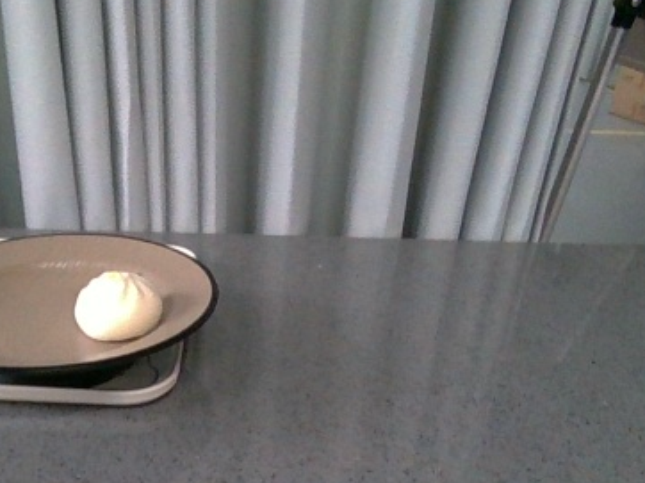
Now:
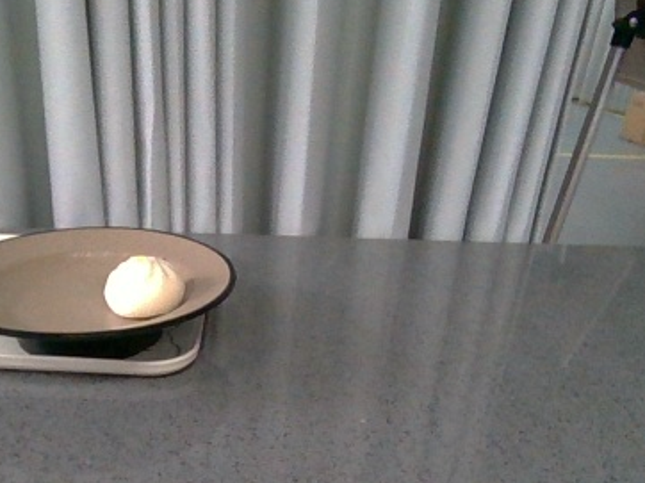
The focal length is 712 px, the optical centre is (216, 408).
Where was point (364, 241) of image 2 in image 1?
[355, 241]
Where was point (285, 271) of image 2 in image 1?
[272, 277]
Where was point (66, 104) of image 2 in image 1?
[35, 96]
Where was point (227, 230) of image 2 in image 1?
[210, 229]
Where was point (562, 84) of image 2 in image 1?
[566, 75]
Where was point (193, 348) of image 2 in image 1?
[172, 372]
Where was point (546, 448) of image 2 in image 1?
out of view
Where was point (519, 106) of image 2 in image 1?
[520, 97]
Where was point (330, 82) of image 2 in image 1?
[319, 72]
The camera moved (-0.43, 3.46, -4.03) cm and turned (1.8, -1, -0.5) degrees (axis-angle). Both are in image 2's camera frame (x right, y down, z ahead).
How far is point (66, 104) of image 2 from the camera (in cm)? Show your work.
In image 1: (35, 96)
Lens distortion: small
Corrected for the turn = (35, 96) rotated by (-1.8, 1, 0.5) degrees = (53, 122)
Shift in y = 122 - 104 = 18 px
Pixels from centre = 122 - 408 = -286 px
Depth = (focal length * move down - pixels from centre * move ahead) / shift = (712 * 3.46 - (-286) * (-4.03)) / 18 = (2463.52 - 1152.58) / 18 = 1310.94 / 18 = 72.8 cm
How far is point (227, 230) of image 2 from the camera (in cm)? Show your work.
In image 1: (210, 229)
Lens distortion: small
Corrected for the turn = (210, 229) rotated by (-1.8, 1, 0.5) degrees = (224, 253)
Shift in y = 253 - 230 = 23 px
Pixels from centre = 253 - 408 = -155 px
Depth = (focal length * move down - pixels from centre * move ahead) / shift = (712 * 3.46 - (-155) * (-4.03)) / 23 = (2463.52 - 624.65) / 23 = 1838.87 / 23 = 80.0 cm
